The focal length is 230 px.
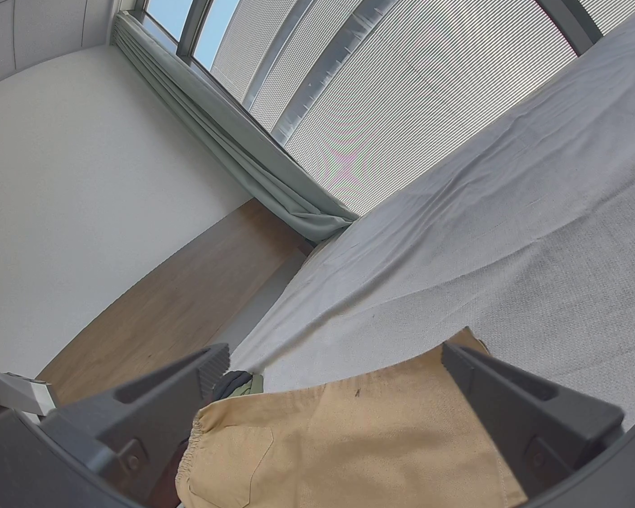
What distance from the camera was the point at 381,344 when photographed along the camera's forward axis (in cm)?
28.9

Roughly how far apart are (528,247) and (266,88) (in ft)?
4.327

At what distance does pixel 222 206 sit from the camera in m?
1.217

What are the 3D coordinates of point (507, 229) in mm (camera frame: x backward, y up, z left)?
(-239, 26, -239)

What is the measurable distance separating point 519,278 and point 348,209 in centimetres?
103.1

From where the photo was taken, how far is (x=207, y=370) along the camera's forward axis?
81 millimetres

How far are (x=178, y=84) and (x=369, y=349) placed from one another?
1626 millimetres

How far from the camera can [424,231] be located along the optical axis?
436mm

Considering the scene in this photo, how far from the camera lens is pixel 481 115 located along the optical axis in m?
0.683

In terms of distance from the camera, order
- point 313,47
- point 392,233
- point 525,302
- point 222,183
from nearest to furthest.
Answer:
point 525,302 → point 392,233 → point 313,47 → point 222,183

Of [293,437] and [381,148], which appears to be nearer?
[293,437]

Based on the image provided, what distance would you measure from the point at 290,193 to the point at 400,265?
0.884 meters

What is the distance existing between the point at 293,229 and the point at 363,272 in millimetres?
895

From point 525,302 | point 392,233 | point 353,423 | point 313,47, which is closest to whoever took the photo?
point 525,302

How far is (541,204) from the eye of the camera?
0.685 feet

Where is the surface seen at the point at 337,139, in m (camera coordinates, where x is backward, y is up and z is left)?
(-1.036, 0.547, -0.090)

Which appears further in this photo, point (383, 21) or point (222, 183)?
point (222, 183)

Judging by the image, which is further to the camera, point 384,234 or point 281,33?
point 281,33

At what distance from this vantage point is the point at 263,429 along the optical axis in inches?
10.84

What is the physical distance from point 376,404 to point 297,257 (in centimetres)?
112.8

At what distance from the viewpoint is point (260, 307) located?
1.092 meters

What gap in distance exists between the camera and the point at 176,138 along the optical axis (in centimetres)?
121.2

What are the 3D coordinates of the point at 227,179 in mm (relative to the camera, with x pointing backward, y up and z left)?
(-1294, 429, 536)
